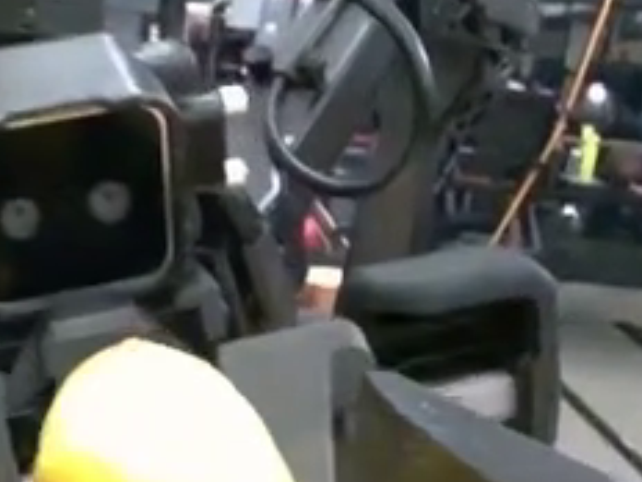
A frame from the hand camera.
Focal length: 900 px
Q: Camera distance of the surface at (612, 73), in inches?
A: 186.8 in
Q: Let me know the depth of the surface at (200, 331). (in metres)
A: 0.190 m
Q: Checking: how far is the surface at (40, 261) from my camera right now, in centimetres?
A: 17.5 cm
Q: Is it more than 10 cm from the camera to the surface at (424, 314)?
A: Yes
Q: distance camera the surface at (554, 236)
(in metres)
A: 4.618 m
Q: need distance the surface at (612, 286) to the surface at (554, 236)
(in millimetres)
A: 443 mm
